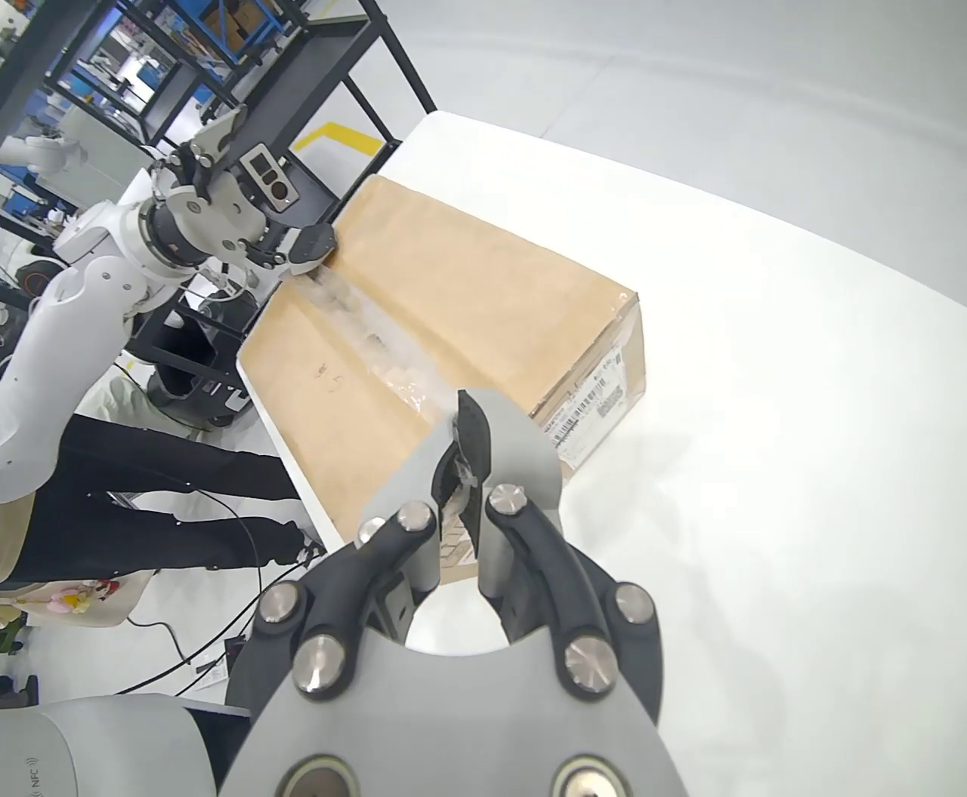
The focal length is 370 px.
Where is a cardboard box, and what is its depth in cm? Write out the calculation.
Pixel: (441, 303)
Edge pixels: (324, 508), (537, 246)
Span in pixels = √((537 - 324)² + (508 - 246)²) = 338 px
Physical span ≈ 23.8 cm
Distance = focal length × physical span / span in pixels = 370 × 23.8 / 338 = 26.1 cm
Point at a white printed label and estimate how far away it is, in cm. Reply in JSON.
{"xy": [595, 407], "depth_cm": 27.4}
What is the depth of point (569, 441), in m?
0.282
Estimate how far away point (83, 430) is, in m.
0.701
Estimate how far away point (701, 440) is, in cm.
31.4
